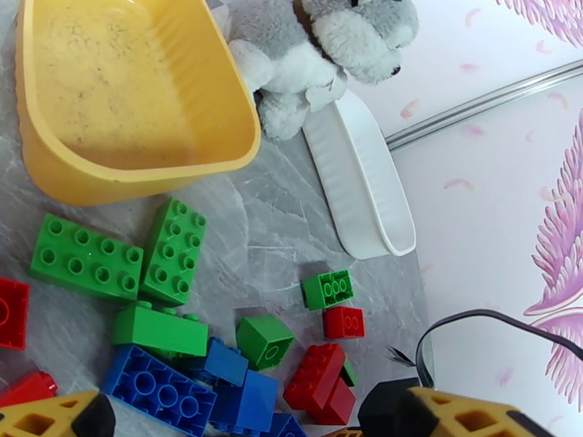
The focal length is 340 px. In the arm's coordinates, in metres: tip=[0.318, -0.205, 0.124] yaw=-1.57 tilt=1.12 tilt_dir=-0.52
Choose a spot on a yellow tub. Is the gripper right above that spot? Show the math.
Yellow tub: at (67, 170)
Where the gripper would land: (126, 393)
Gap right in the image ≈ -0.061 m
Gap up in the image ≈ 0.088 m
Image right, in the arm's axes = (cos(yaw), sin(yaw)) = (cos(-1.57), sin(-1.57)) = (0.001, -1.000)
Image up, in the arm's axes = (-sin(yaw), cos(yaw)) = (1.000, 0.001)
Move = gap right × image right + gap up × image up = -0.061 × (0.001, -1.000) + 0.088 × (1.000, 0.001) = (0.088, 0.061) m
New position = tip + move = (0.318, -0.205) + (0.088, 0.061) = (0.406, -0.144) m
Length of the move = √(0.088² + 0.061²) = 0.107 m
Lined up (within 0.02 m)? 0.107 ≥ 0.02, so no
